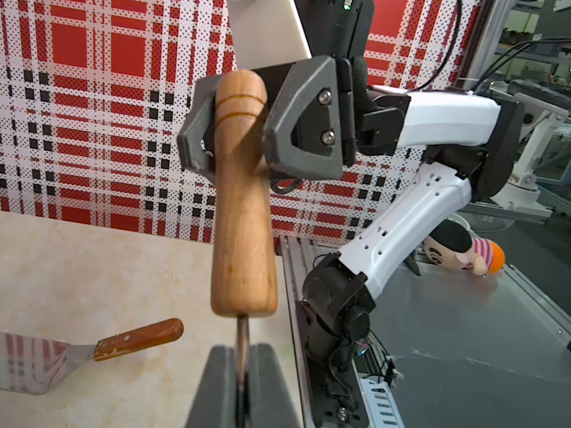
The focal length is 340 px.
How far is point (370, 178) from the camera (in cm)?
76.5
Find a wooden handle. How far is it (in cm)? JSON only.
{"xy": [244, 258], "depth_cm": 13.5}
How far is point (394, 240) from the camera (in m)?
0.452
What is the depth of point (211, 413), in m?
0.069
